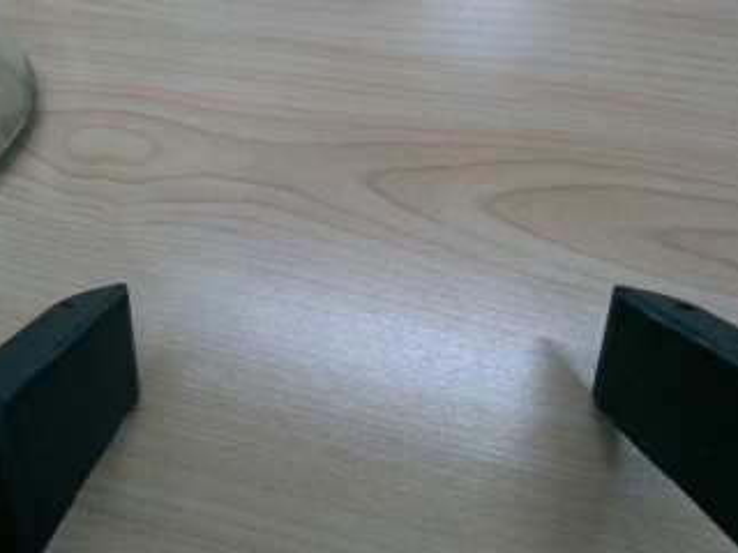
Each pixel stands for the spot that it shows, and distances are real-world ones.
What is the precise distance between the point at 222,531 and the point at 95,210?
7.7cm

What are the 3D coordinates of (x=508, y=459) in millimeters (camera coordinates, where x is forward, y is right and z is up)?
(97, 26, -34)

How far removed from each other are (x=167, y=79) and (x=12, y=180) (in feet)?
0.16

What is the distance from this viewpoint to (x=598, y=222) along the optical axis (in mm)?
122

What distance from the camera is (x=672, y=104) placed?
0.458 feet

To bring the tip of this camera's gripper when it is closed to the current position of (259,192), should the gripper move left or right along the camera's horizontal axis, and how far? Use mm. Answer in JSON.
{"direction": "left", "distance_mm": 24}

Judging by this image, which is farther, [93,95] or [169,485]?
[93,95]

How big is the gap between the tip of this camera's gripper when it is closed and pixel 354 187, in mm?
29

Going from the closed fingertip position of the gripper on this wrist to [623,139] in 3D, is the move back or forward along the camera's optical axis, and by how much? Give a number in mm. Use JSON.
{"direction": "forward", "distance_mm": 21}

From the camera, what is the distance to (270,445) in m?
0.09

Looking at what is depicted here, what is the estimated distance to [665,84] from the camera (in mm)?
143

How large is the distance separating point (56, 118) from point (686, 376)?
14.6cm

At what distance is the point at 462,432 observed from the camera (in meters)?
0.10

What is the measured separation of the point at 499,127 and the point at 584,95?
2.7 cm

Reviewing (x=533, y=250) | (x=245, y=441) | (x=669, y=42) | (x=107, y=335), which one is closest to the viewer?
(x=107, y=335)

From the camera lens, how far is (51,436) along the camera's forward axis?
0.195 feet

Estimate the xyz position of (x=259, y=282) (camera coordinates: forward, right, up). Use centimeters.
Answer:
(10.8, -2.4, -0.1)

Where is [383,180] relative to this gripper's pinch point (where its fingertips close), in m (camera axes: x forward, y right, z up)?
(0.010, 0.006, 0.030)

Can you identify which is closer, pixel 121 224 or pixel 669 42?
pixel 121 224

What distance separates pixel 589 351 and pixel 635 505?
1.15 inches

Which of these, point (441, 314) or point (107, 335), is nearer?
point (107, 335)

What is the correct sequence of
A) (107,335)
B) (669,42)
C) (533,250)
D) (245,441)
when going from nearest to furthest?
(107,335) < (245,441) < (533,250) < (669,42)

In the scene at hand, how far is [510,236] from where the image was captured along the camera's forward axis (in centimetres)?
11.8

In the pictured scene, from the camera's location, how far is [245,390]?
0.321 feet

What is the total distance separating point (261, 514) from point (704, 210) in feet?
0.39

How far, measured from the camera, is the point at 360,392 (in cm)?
10.0

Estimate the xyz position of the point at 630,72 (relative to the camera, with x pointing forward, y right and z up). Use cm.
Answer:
(14.4, 7.1, 5.6)
